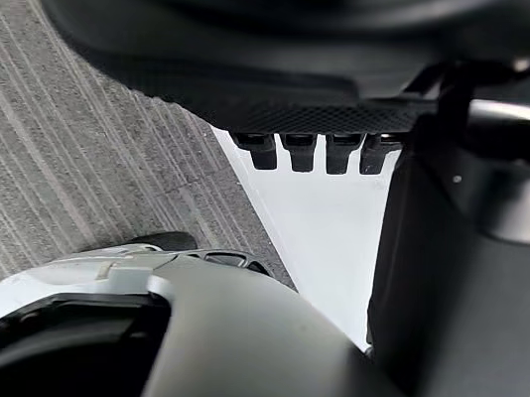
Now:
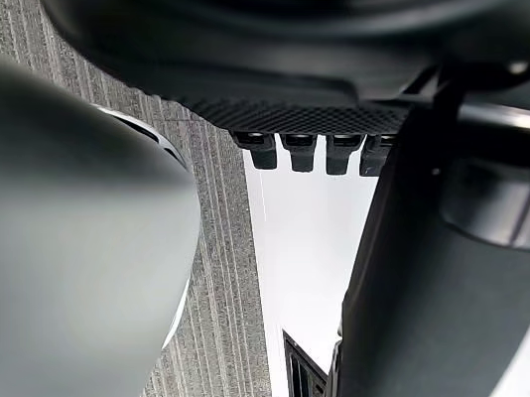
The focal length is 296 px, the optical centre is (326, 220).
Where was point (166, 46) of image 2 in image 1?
on the gripper
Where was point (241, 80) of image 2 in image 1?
on the gripper
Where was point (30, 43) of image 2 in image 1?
[25, 174]
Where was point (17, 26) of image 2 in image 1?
[8, 164]
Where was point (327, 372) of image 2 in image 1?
hidden
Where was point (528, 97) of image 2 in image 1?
on the gripper
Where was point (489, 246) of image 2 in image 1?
on the gripper
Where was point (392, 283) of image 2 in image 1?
on the gripper
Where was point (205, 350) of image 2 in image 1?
hidden
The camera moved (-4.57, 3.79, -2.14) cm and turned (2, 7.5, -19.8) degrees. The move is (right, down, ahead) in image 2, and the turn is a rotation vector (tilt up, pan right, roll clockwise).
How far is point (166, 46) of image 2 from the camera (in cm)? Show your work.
Same point in image 1: it moves with the camera, so can't triangulate
Depth by eye ≈ 4.4 cm
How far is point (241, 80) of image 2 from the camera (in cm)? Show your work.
Same point in image 1: it moves with the camera, so can't triangulate
Depth by eye ≈ 5.0 cm
